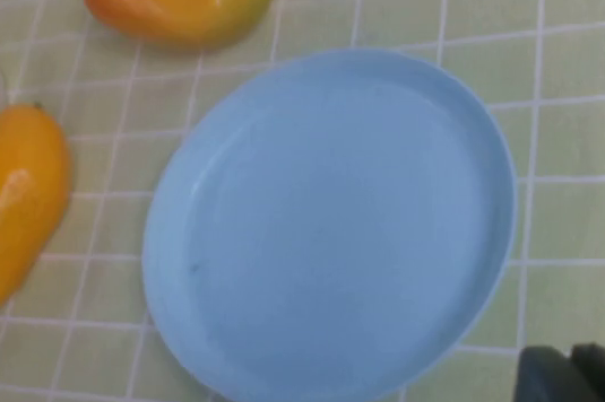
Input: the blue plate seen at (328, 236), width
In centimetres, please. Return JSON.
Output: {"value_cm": 19.1}
